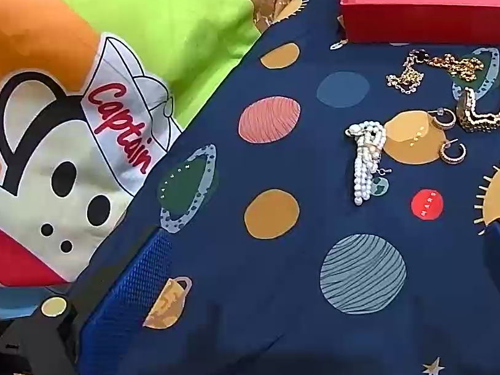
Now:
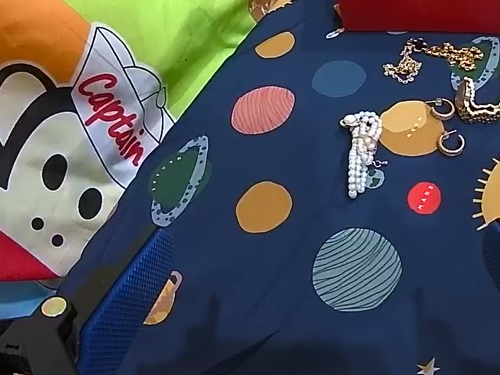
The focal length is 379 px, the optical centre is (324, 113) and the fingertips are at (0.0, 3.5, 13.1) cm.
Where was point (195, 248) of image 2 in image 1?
[204, 253]
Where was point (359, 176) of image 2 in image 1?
[364, 184]
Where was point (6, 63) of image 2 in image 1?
[16, 71]
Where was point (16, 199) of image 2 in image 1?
[25, 205]
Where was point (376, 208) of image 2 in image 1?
[381, 215]
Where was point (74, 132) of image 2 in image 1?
[83, 140]
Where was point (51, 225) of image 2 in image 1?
[60, 231]
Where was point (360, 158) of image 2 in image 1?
[365, 167]
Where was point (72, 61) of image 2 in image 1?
[82, 70]
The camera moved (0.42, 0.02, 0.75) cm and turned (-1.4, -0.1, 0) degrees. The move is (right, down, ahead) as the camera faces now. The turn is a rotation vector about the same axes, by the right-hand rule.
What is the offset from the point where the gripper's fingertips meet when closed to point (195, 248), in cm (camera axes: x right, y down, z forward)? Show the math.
Same point in image 1: (204, 253)
Lens distortion: too large to triangulate
Depth ≈ 20.7 cm
Right of the camera ≈ -7.7 cm
Down from the camera ≈ 8.1 cm
Offset = (right, down, depth) − fingertips = (-7.7, 8.1, 20.7) − (0.0, 3.5, 13.1) = (-7.7, 4.6, 7.6) cm
Between the fingers? no
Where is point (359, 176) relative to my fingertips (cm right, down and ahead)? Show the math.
Same point in image 1: (364, 184)
Lens distortion: small
Without the rotation = (364, 184) rotated by (1.4, 0.1, 0) degrees = (364, 174)
Parallax in x = 364 − 359 = 5 px, too small to triangulate
Depth ≈ 21.9 cm
Right of the camera = (x − centre x) × depth ÷ focal length = (359 − 324) × 21.9 ÷ 379 = 2.0 cm
Down from the camera = (y − centre y) × depth ÷ focal length = (176 − 113) × 21.9 ÷ 379 = 3.6 cm
Offset = (right, down, depth) − fingertips = (2.0, 3.6, 21.9) − (0.0, 3.5, 13.1) = (2.0, 0.1, 8.8) cm
Between the fingers? no
